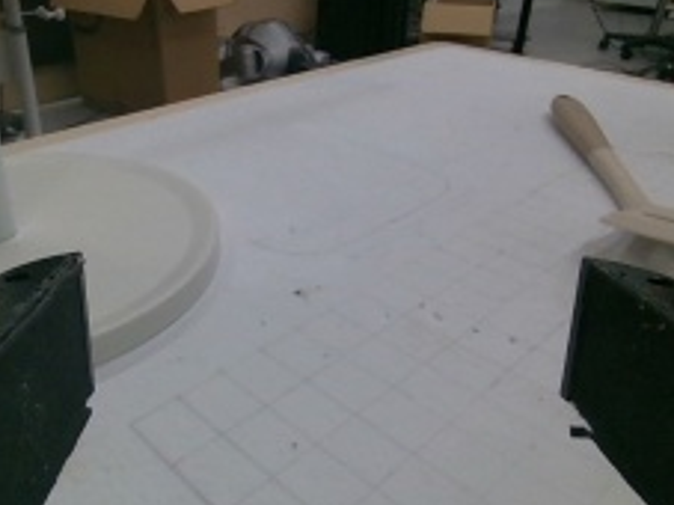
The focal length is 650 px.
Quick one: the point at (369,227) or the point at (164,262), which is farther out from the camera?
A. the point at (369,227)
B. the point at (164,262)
A. the point at (369,227)

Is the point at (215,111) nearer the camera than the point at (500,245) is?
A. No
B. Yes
A. No

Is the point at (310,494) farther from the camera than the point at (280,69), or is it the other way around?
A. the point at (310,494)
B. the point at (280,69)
B. the point at (280,69)

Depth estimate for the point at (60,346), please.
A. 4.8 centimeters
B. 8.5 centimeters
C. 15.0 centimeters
B. 8.5 centimeters

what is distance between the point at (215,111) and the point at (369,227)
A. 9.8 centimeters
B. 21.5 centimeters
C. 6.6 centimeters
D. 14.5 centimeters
B. 21.5 centimeters

